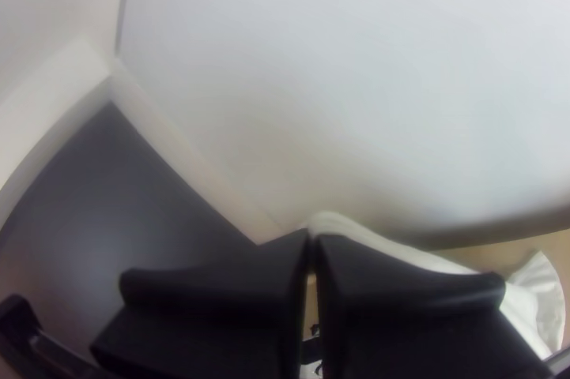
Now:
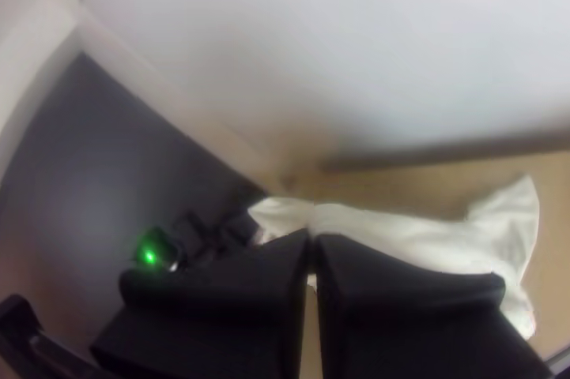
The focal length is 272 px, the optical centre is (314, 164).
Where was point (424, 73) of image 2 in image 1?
[444, 161]
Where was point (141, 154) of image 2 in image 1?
[157, 211]
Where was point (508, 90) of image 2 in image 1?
[522, 172]
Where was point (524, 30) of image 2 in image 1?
[538, 114]
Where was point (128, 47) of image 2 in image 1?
[156, 106]
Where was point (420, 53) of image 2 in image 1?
[442, 142]
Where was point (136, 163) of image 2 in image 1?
[152, 220]
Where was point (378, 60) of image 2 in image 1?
[401, 148]
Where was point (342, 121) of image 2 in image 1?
[363, 203]
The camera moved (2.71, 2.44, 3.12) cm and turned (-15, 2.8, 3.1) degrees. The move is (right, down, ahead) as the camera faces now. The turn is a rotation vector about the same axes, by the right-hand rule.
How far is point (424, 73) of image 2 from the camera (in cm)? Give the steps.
Match in image 1: (444, 161)
Lens distortion: too large to triangulate
Estimated depth: about 54.4 cm
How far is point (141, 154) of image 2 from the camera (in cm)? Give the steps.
Match in image 1: (157, 211)
Lens distortion: too large to triangulate
Estimated depth: about 142.6 cm
